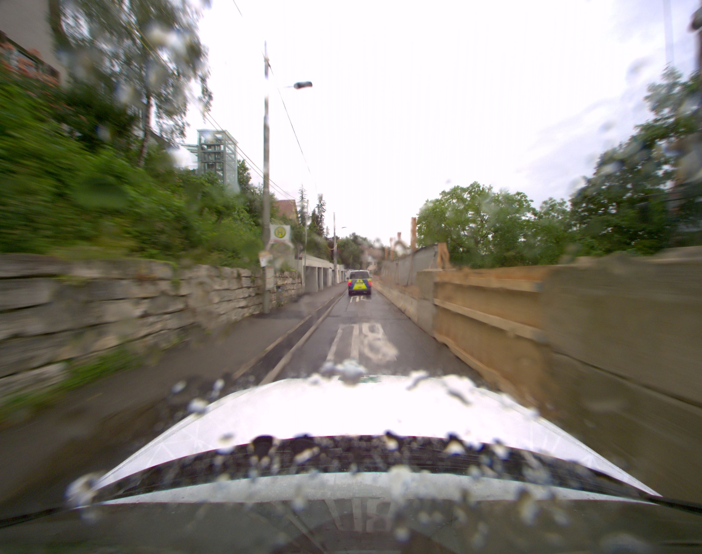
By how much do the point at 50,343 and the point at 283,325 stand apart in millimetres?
4418

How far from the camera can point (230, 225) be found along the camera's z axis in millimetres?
10819

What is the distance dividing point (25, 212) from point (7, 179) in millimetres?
621

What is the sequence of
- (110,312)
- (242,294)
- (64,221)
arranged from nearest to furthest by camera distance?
(110,312), (64,221), (242,294)

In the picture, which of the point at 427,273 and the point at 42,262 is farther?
the point at 427,273

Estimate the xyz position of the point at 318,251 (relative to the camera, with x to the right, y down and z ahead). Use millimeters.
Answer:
(-7336, -4617, 51599)

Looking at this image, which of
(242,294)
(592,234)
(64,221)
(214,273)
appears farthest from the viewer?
(592,234)

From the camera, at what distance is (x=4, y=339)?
9.40 feet

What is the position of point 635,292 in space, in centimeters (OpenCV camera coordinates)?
(181, 11, 170)

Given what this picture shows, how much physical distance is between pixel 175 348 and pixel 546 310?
5988 mm

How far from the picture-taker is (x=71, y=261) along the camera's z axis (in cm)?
367

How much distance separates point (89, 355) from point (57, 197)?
3.09 metres

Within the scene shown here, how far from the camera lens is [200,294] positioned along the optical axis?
6306 millimetres

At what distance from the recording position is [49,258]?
338 centimetres

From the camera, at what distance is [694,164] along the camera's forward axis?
434 cm

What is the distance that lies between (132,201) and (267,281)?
4.55 meters

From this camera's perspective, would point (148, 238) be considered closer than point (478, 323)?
No

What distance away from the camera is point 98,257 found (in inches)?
166

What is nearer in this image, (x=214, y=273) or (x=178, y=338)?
(x=178, y=338)

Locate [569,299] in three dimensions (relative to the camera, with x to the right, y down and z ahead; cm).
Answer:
(183, 20, 225)

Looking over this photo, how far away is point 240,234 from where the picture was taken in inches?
467

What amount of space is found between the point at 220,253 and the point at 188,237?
57.7 inches

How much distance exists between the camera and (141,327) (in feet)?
15.0
